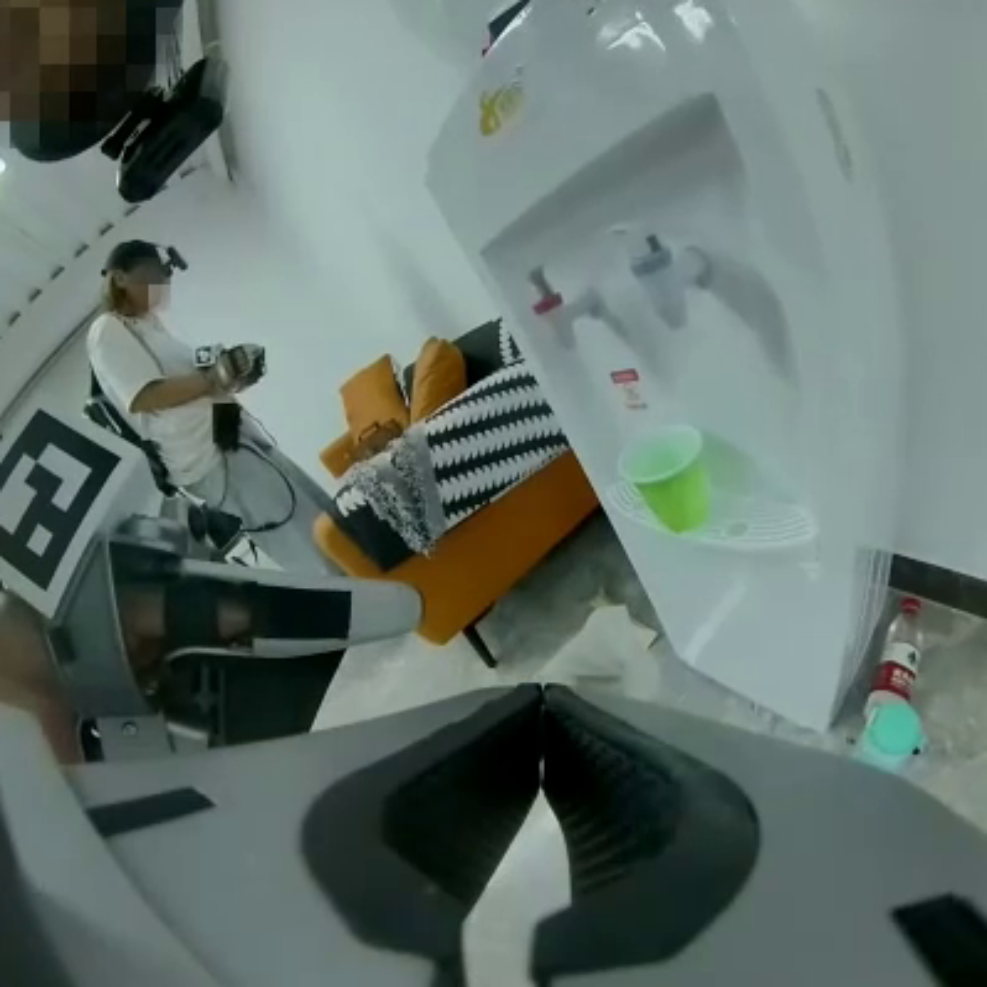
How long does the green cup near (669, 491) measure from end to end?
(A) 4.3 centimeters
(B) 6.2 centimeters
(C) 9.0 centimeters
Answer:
C
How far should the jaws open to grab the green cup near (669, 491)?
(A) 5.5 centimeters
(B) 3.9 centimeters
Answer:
A
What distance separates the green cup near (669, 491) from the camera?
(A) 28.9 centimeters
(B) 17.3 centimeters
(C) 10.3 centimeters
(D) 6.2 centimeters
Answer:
A
